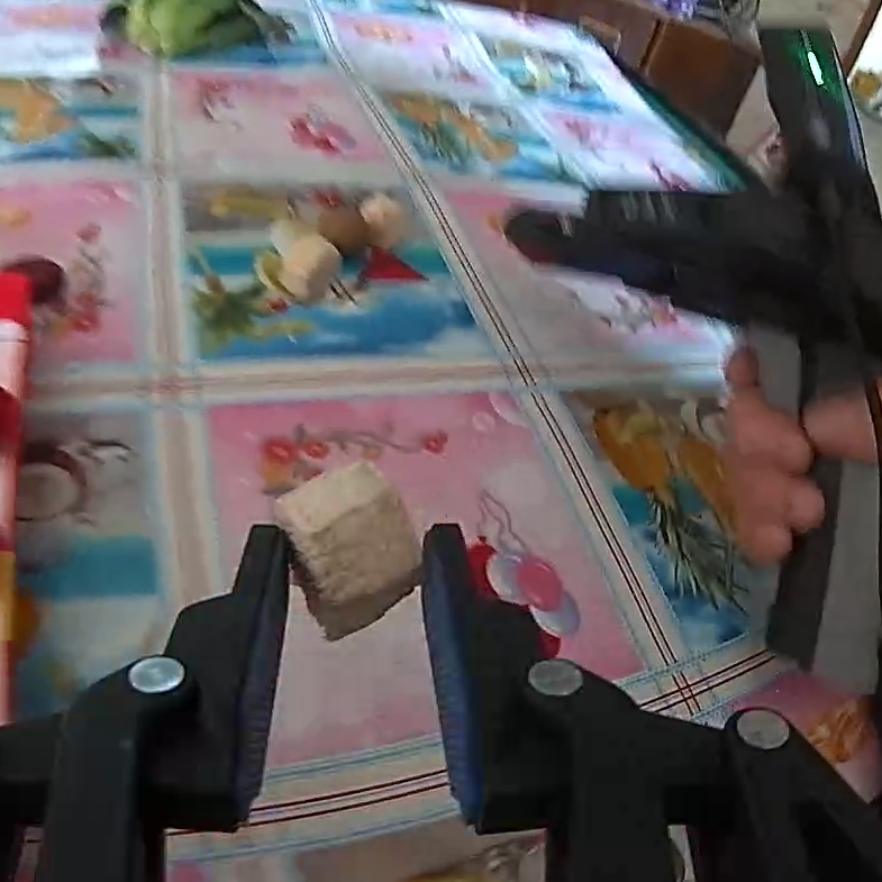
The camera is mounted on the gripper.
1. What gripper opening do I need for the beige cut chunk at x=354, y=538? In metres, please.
0.020 m
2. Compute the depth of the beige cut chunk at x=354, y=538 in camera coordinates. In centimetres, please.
11.2 cm
